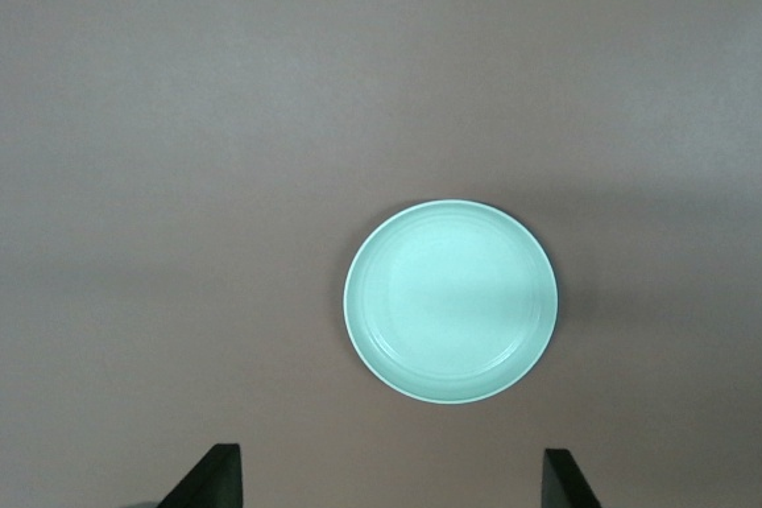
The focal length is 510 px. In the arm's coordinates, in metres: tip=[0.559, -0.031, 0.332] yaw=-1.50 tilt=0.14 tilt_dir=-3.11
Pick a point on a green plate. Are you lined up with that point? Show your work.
Green plate: at (450, 300)
Where the gripper would land: (416, 264)
Gap right in the image ≈ 0.033 m
Gap up in the image ≈ -0.035 m
Image right, in the arm's axes = (cos(yaw), sin(yaw)) = (cos(-1.50), sin(-1.50)) = (0.071, -0.997)
Image up, in the arm's axes = (-sin(yaw), cos(yaw)) = (0.997, 0.071)
Move = gap right * image right + gap up * image up = 0.033 * (0.071, -0.997) + (-0.035) * (0.997, 0.071) = (-0.033, -0.035) m
Target = tip + move = (0.559, -0.031) + (-0.033, -0.035) = (0.526, -0.066) m
Distance to move = sqrt((-0.033)^2 + (-0.035)^2) = 0.048 m
Lined up (within 0.02 m)? 0.048 >= 0.02, so no
